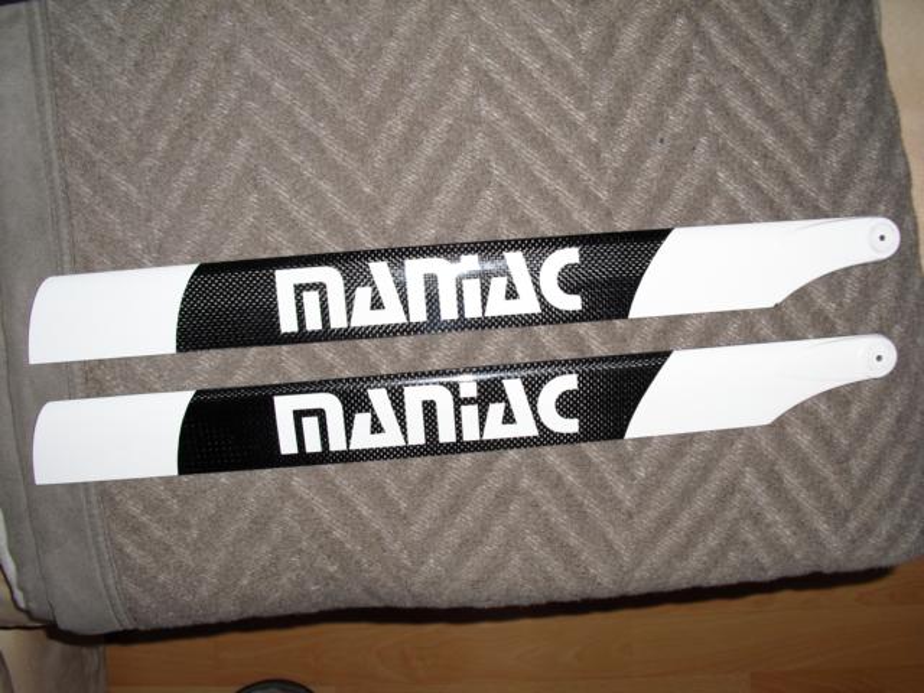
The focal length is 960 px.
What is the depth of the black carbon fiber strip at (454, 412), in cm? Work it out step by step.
Opposite edges: (178, 435), (642, 396)
Real span ≈ 32.1 cm
Apparent span = √((642 - 178)² + (435 - 396)²) = 466 px
Distance from the camera = focal length · real span / apparent span = 960 · 32.1 / 466 = 66.1 cm
